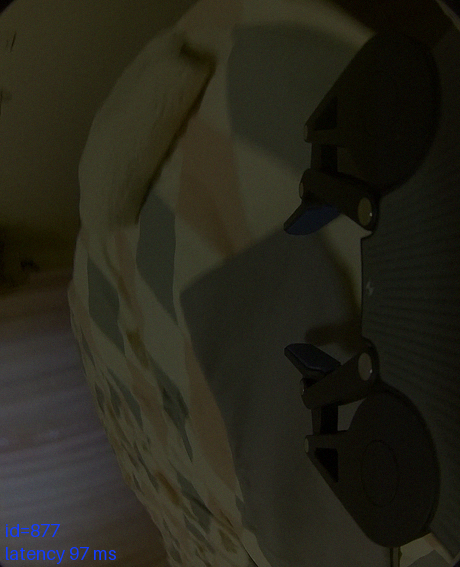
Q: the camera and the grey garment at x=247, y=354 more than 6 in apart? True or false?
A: True
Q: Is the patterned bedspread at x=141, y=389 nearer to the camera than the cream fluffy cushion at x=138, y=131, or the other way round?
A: The cream fluffy cushion
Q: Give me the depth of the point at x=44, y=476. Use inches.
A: About 44.1 in
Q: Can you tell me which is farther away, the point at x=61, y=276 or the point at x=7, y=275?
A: The point at x=61, y=276
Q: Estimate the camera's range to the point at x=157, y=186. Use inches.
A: About 13.1 in
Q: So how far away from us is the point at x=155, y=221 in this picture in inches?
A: About 13.6 in
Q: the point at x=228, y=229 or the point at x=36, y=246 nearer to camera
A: The point at x=228, y=229
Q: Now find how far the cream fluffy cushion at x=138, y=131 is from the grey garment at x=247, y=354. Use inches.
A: About 9.8 in
